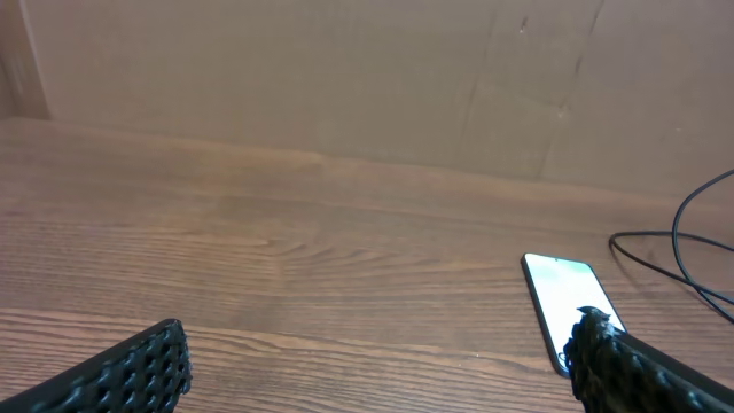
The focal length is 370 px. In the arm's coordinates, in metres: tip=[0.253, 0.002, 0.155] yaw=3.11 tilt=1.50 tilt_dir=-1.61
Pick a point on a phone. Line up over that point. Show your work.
Phone: pixel (564, 286)
Where the gripper would land: below the image
Offset right in the image ≈ 0.226 m
Offset up in the image ≈ 0.223 m
Image right, in the arm's axes = (cos(yaw), sin(yaw)) = (cos(3.11), sin(3.11)) = (-1.000, 0.032)
Image up, in the arm's axes = (-sin(yaw), cos(yaw)) = (-0.032, -1.000)
Move = offset right · image right + offset up · image up = 0.226 · (-1.000, 0.032) + 0.223 · (-0.032, -1.000) = (-0.233, -0.216) m
New position = tip + move = (0.253, 0.002) + (-0.233, -0.216) = (0.020, -0.214) m
Length of the move = √((-0.233)² + (-0.216)²) = 0.318 m
Lined up before the move (within 0.02 m)? 0.318 ≥ 0.02, so no
